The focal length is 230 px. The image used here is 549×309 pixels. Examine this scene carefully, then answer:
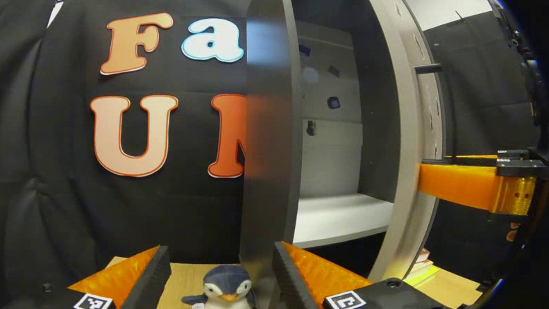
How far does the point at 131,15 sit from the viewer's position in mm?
615

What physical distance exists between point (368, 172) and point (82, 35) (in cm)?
126.5

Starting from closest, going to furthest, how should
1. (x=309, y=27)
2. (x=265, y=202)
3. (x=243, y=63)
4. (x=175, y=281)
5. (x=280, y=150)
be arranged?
(x=280, y=150) → (x=265, y=202) → (x=175, y=281) → (x=309, y=27) → (x=243, y=63)

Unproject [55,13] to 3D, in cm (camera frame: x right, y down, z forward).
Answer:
(-95.6, -78.2, 42.8)

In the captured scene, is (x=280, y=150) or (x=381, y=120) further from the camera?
(x=381, y=120)

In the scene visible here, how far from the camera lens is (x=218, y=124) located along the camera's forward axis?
28.07 inches

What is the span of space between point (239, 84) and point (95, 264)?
107.0 centimetres

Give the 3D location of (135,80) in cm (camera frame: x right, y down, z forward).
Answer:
(-47.8, -30.2, 63.1)

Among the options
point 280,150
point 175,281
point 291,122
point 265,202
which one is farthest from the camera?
point 175,281

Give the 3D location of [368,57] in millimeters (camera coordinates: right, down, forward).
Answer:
(333, -346, 624)

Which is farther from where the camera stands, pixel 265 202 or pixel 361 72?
pixel 361 72

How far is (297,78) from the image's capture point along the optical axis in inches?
11.70

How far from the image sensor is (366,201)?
57.4 cm

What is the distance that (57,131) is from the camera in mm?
532

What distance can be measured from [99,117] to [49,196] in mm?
418

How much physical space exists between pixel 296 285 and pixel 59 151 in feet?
3.033

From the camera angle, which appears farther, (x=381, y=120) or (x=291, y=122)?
(x=381, y=120)

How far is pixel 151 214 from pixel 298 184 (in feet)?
1.976

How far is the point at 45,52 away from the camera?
437 millimetres

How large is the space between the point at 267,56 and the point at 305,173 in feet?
1.239

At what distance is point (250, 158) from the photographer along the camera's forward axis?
56.0 cm

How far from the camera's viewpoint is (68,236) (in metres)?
0.539

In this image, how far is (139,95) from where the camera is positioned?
0.637 metres
